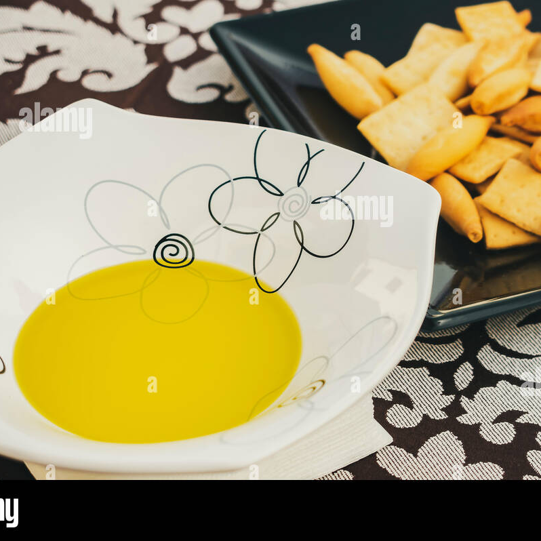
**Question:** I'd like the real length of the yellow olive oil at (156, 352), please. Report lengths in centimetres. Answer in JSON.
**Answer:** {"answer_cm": 9.7}

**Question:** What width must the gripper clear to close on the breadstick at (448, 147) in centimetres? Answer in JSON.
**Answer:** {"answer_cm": 1.5}

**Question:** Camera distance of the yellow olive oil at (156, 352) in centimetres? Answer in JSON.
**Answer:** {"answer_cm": 36.3}

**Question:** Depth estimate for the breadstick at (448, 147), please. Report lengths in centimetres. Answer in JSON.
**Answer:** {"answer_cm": 46.5}

